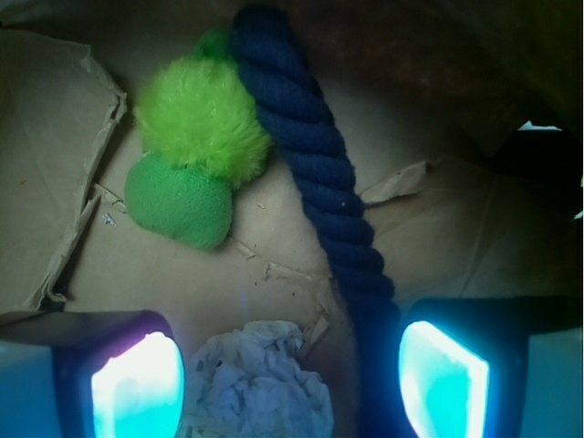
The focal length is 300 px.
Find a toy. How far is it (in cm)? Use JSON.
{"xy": [205, 143], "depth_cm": 8.7}
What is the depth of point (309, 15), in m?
0.095
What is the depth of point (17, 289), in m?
0.119
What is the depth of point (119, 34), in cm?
11.7
